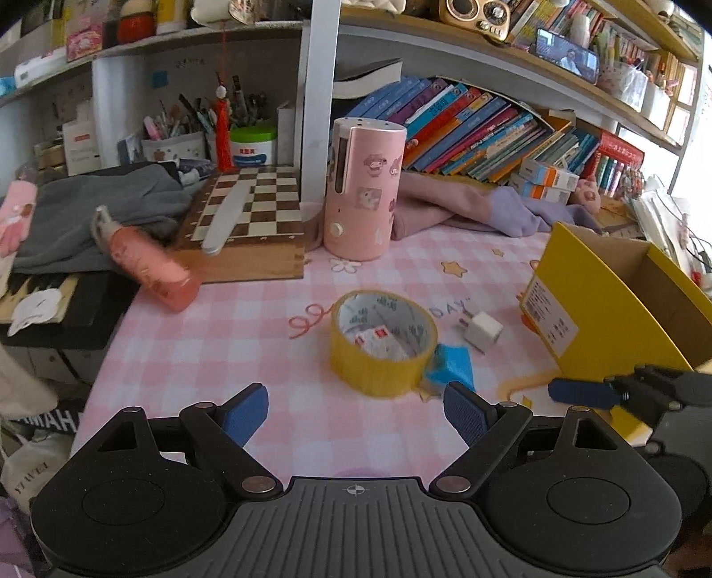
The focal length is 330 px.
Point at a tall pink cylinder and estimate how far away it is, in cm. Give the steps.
Position in the image: (362, 189)
Endpoints: (326, 185), (397, 194)
Apparent size = √((397 − 326)² + (194 − 185)²) = 72 px
Physical size ≈ 8.0 cm
Distance = focal length × physical size ÷ apparent size = 330 × 8.0 ÷ 72 = 36.7 cm
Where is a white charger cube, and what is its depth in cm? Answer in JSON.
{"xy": [483, 331], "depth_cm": 29.7}
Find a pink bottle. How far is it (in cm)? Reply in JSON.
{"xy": [147, 262], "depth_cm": 27.4}
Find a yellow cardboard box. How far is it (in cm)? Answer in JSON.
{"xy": [600, 306], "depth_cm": 24.6}
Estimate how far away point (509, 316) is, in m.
0.35
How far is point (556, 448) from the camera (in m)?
0.07
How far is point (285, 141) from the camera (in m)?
0.52
